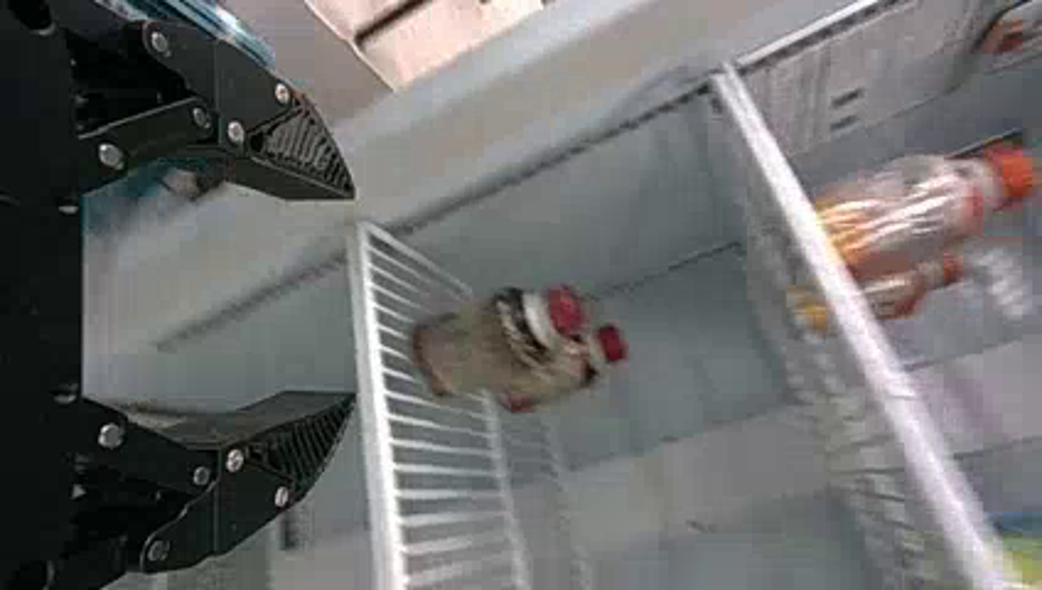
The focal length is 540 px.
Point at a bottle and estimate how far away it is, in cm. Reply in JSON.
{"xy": [898, 215], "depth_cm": 31.6}
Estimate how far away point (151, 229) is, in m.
0.420
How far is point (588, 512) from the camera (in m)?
0.606
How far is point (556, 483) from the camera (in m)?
0.624
